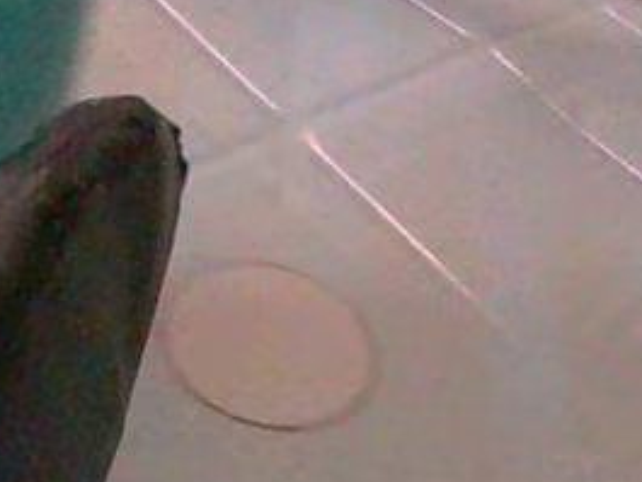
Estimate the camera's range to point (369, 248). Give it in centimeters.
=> About 24.5 cm.
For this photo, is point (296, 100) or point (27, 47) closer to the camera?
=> Point (27, 47).
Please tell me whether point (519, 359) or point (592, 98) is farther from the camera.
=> Point (592, 98).
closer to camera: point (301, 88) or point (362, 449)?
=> Point (362, 449).
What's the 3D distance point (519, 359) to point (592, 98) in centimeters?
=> About 15.6 cm.
